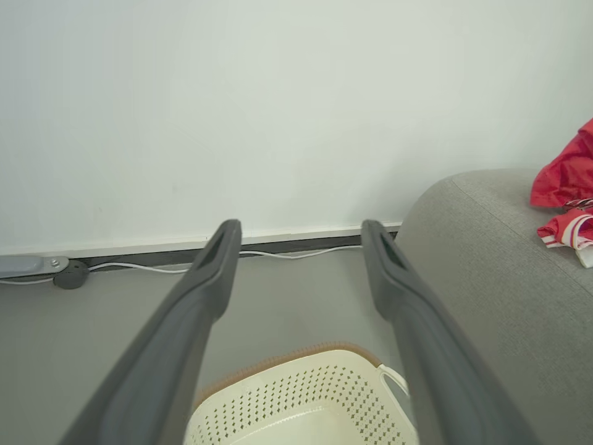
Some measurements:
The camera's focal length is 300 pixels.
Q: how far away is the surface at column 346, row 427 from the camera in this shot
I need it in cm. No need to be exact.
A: From the lens, the surface at column 346, row 427 is about 46 centimetres away.
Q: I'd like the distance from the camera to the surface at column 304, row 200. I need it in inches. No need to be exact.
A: The surface at column 304, row 200 appears at a camera distance of 26 inches.
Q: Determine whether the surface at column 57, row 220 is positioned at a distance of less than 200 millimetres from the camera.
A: No.
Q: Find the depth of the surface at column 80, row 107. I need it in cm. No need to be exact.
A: The estimated depth of the surface at column 80, row 107 from the camera is 41 centimetres.
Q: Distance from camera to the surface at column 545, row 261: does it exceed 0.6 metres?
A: No.
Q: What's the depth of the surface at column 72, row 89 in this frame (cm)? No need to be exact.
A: Relative to the camera, the surface at column 72, row 89 sits at a depth of 40 centimetres.
